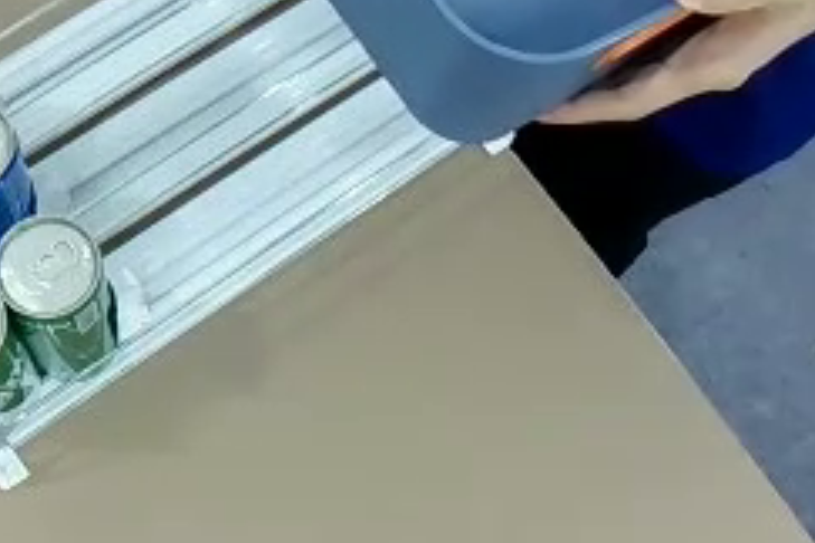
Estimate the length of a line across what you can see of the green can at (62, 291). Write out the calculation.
Actual size ≈ 4.6 cm
Edges: (15, 315), (102, 272)
Size in the image = √((102 - 15)² + (315 - 272)²) = 97 px
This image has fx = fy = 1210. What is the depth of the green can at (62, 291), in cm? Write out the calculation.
Distance from the camera = focal length × actual size / size in the image = 1210 × 4.6 / 97 = 57.4 cm
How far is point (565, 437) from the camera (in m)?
0.693
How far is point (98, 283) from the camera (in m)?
0.572
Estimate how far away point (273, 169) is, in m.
0.737
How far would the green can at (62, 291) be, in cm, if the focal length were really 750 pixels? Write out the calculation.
Distance from the camera = focal length × actual size / size in the image = 750 × 4.6 / 97 = 35.6 cm
